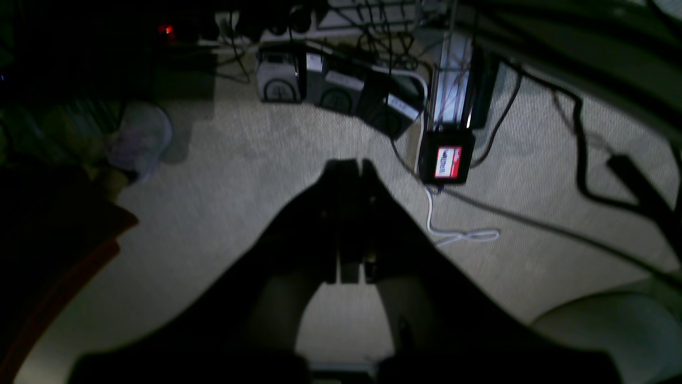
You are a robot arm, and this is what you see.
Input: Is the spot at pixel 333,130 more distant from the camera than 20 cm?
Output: yes
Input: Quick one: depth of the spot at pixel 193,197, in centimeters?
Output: around 53.5 cm
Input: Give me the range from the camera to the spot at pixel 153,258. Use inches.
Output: around 25.4 in
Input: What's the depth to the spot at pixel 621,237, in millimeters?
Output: around 568 mm
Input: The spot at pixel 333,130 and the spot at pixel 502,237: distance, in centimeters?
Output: around 41.4 cm
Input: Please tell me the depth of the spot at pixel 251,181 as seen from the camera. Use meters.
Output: around 0.507 m
